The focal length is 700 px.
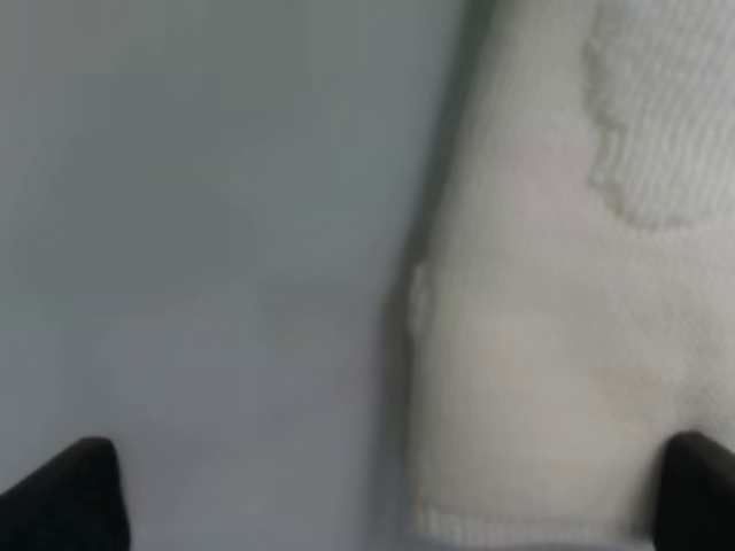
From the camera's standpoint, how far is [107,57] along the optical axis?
0.346 feet

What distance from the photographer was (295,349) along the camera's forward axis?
4.65 inches

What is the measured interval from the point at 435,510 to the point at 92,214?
0.072m

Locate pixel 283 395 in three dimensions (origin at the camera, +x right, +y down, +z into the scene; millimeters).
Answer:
(-15, 20, 121)

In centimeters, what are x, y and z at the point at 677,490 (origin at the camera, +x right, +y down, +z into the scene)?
(4.7, 3.3, 10.9)

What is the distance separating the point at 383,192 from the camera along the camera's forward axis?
0.110m

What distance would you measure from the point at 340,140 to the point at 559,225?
0.036m

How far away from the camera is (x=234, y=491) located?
0.126m

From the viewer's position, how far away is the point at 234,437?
0.404 ft

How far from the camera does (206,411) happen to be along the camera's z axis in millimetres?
122

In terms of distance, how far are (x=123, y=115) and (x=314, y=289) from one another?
0.131 ft

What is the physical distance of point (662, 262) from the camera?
10.8cm

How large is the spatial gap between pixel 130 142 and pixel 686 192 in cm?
8.5

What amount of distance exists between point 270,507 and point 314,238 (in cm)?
5.1

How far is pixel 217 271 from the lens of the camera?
115mm

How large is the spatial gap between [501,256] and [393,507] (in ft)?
0.169

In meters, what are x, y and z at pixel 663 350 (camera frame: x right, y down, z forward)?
(0.046, 0.012, 0.112)

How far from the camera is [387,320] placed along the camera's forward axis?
0.116 meters
